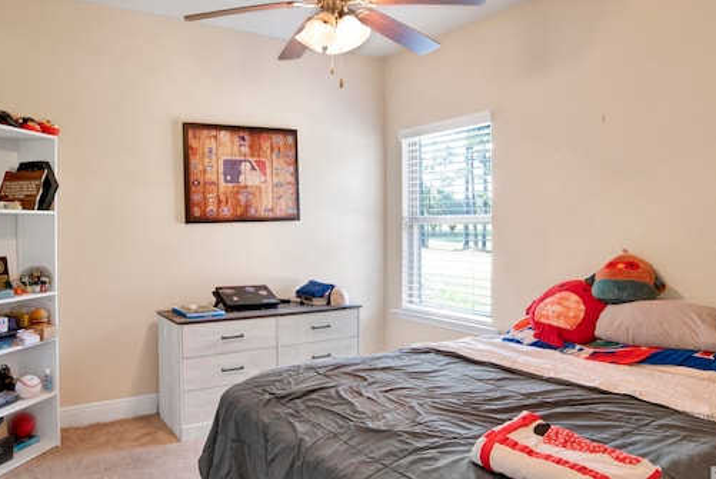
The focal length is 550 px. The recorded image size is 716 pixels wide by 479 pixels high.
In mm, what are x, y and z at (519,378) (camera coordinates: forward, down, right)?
(2253, 559, 651)

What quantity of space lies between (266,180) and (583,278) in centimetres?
221

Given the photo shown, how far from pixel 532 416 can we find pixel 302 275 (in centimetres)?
275

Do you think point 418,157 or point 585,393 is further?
point 418,157

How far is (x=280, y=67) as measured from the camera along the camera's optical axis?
13.2 ft

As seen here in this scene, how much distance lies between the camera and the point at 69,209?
330 centimetres

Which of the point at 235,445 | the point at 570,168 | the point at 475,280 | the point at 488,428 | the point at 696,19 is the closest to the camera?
the point at 488,428

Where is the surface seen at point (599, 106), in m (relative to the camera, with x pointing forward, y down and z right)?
(3.01, -0.73, 1.32)

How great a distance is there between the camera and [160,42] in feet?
11.7

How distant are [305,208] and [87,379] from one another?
1.85 meters

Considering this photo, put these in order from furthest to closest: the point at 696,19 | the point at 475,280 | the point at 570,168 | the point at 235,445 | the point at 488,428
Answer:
1. the point at 475,280
2. the point at 570,168
3. the point at 696,19
4. the point at 235,445
5. the point at 488,428

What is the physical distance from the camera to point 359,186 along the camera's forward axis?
4.43 metres

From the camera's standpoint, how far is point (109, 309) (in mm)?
3441

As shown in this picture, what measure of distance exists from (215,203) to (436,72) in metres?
1.87

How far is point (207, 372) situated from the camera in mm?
3259

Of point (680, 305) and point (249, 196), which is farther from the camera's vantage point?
point (249, 196)

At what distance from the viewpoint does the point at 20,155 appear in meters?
3.09

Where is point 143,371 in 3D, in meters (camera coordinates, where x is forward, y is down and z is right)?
(3.57, 0.85, -1.39)

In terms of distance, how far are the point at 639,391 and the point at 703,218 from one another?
107 cm

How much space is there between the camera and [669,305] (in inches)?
96.7

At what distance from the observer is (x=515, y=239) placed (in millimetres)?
3521

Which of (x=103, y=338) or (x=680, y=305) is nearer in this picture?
(x=680, y=305)

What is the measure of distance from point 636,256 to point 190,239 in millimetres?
2701
